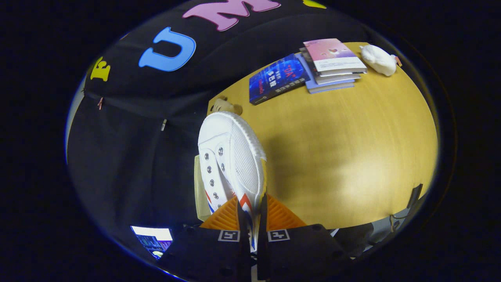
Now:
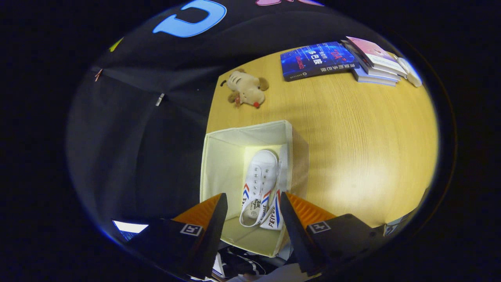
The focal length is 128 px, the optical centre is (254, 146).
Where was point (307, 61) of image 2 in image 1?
[266, 84]
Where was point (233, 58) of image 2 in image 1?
[216, 85]
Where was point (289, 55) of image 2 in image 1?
[255, 78]
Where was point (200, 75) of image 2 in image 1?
[194, 100]
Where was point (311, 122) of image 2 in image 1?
[271, 138]
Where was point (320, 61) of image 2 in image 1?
[274, 83]
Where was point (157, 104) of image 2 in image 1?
[162, 129]
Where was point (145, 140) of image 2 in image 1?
[156, 160]
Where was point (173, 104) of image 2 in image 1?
[177, 128]
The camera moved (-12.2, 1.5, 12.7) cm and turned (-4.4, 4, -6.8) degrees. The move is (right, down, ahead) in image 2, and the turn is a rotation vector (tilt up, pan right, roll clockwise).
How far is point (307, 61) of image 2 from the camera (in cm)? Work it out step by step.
Same point in image 1: (266, 84)
Lens distortion: too large to triangulate
Estimated depth ≈ 30.1 cm
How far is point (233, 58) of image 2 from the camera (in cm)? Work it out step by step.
Same point in image 1: (216, 85)
Lens distortion: too large to triangulate
Estimated depth ≈ 55.1 cm
